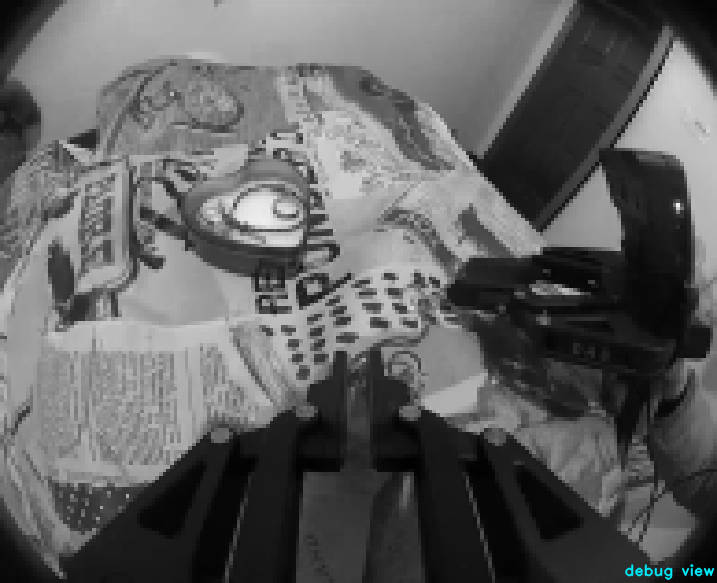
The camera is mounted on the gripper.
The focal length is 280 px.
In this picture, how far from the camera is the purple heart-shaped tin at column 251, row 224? 18.4 centimetres.
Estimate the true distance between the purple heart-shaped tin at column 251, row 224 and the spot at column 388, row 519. 19.5 centimetres.
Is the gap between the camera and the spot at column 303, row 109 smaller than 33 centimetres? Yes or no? No.
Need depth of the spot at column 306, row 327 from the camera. 17.1 centimetres.
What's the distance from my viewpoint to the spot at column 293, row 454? 6.2 centimetres.
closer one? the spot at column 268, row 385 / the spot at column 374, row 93 The spot at column 268, row 385.
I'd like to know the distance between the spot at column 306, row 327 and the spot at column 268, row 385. 4.5 centimetres.
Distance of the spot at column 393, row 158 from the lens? 29.8 centimetres.
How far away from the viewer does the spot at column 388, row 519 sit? 8.3 centimetres.
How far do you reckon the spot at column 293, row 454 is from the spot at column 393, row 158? 31.3 centimetres.
